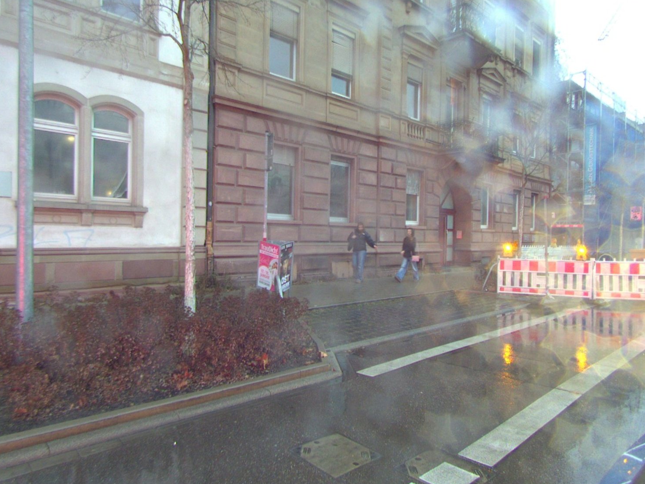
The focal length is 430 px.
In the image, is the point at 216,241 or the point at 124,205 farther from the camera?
the point at 216,241

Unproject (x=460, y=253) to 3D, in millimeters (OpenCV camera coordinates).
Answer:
(5756, 460, 18672)

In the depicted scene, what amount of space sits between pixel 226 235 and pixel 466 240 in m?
11.8

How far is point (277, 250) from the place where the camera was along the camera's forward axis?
7.72 metres

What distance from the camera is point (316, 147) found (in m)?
12.1

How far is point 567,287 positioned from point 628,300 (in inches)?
50.3

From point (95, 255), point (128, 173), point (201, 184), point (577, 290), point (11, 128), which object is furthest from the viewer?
point (577, 290)

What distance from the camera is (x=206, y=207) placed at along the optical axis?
386 inches

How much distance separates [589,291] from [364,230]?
576cm

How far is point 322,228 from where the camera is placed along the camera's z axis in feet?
40.6

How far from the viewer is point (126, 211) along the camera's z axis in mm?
8584

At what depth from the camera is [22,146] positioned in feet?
24.1

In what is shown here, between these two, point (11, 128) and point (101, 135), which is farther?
point (101, 135)

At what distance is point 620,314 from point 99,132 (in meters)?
12.6

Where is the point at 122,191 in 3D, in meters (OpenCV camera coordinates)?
(-4.17, -1.02, 8.74)

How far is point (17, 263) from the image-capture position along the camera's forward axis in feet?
23.9

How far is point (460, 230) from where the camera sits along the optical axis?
18.7 metres

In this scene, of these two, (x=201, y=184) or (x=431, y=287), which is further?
(x=431, y=287)

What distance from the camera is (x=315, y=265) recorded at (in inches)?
477

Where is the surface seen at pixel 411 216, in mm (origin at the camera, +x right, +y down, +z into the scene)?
(3264, -894, 16208)

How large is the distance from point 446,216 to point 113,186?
13.4 meters

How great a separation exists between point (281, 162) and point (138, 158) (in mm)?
3924

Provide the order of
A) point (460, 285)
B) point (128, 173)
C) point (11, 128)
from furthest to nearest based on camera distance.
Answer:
point (460, 285), point (128, 173), point (11, 128)
